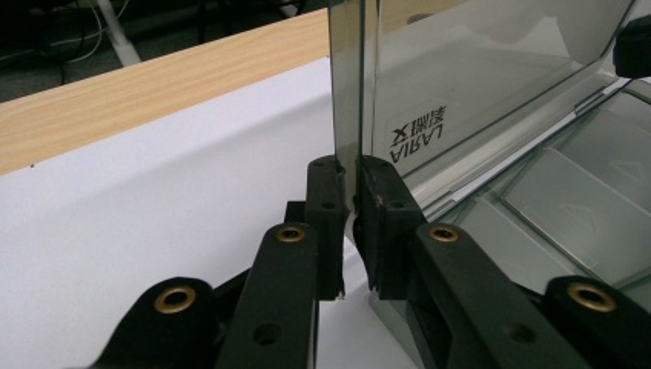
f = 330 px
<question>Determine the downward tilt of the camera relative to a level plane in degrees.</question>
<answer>52 deg</answer>
